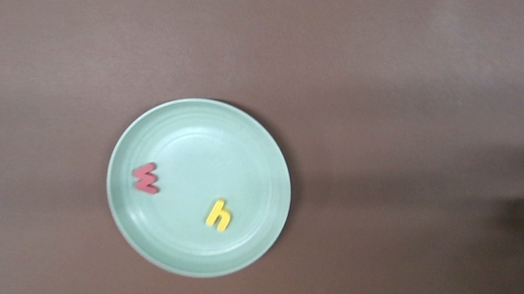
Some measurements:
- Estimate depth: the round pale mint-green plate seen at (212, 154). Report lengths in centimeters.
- 40.2 centimeters
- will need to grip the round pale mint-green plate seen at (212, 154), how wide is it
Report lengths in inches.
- 7.9 inches
